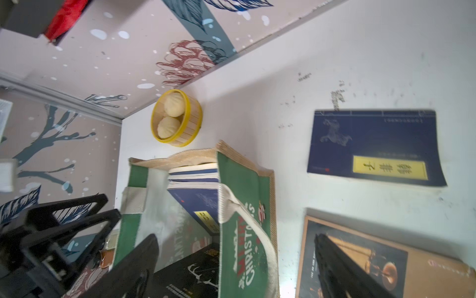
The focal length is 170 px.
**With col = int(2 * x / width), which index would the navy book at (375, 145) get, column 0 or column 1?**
column 1

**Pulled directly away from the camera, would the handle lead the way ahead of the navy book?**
no

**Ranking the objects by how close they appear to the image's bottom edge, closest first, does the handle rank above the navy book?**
yes

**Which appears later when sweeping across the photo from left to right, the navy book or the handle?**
the navy book

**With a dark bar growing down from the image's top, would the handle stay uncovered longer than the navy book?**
yes

